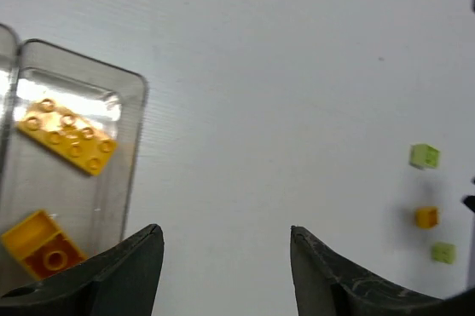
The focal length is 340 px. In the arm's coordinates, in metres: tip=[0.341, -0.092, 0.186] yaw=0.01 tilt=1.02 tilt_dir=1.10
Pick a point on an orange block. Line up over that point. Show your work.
Orange block: at (44, 248)
Where the gripper would land: (113, 210)
Offset right in the image ≈ -0.056 m
Offset up in the image ≈ -0.021 m
Image right, in the arm's axes = (cos(yaw), sin(yaw)) = (cos(0.01), sin(0.01)) = (1.000, 0.010)
Image up, in the arm's axes = (-sin(yaw), cos(yaw)) = (-0.010, 1.000)
Move = offset right × image right + offset up × image up = -0.056 × (1.000, 0.010) + (-0.021) × (-0.010, 1.000) = (-0.056, -0.022) m
Goal = tip + move = (0.341, -0.092) + (-0.056, -0.022) = (0.285, -0.114) m
Length of the move = √((-0.056)² + (-0.022)²) = 0.060 m
Already lined up (within 0.02 m)? 0.060 ≥ 0.02, so no
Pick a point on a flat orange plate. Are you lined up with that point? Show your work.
Flat orange plate: at (65, 136)
Where the gripper would land: (113, 210)
Offset right in the image ≈ -0.040 m
Offset up in the image ≈ 0.057 m
Image right, in the arm's axes = (cos(yaw), sin(yaw)) = (cos(0.01), sin(0.01)) = (1.000, 0.010)
Image up, in the arm's axes = (-sin(yaw), cos(yaw)) = (-0.010, 1.000)
Move = offset right × image right + offset up × image up = -0.040 × (1.000, 0.010) + 0.057 × (-0.010, 1.000) = (-0.041, 0.057) m
Goal = tip + move = (0.341, -0.092) + (-0.041, 0.057) = (0.300, -0.035) m
Length of the move = √((-0.041)² + 0.057²) = 0.070 m
Lined up (within 0.02 m)? 0.070 ≥ 0.02, so no
